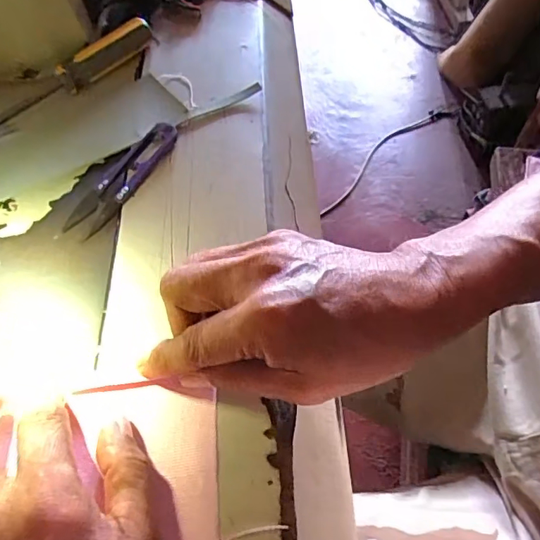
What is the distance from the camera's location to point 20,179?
32.3 centimetres

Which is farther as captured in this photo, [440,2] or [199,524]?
[440,2]

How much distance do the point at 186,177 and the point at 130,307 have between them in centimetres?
9.7

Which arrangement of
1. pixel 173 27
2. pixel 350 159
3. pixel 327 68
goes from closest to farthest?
pixel 173 27, pixel 350 159, pixel 327 68

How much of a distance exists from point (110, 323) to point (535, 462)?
0.963 ft

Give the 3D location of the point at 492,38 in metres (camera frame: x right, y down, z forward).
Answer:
(0.613, -0.639, 1.329)

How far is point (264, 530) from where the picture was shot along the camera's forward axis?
205 mm

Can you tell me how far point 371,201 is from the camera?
1.305 m

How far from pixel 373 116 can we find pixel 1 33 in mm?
1260

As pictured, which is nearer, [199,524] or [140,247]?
[199,524]

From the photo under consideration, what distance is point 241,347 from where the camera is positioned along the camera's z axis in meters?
0.195

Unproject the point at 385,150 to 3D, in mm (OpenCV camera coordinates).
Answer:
(333, -345, 1392)

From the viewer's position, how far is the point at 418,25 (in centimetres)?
174.8

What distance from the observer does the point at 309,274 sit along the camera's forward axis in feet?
0.650

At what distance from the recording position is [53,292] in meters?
0.275

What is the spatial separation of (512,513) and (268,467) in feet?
0.717

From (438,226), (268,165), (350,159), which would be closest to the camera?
(268,165)

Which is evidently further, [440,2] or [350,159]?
[440,2]

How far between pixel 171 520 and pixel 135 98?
29.0 cm

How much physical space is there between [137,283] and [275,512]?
143mm

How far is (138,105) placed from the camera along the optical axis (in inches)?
14.08

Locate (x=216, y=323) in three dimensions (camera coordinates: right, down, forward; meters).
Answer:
(-0.022, 0.022, 0.202)

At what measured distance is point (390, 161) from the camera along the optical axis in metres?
1.365
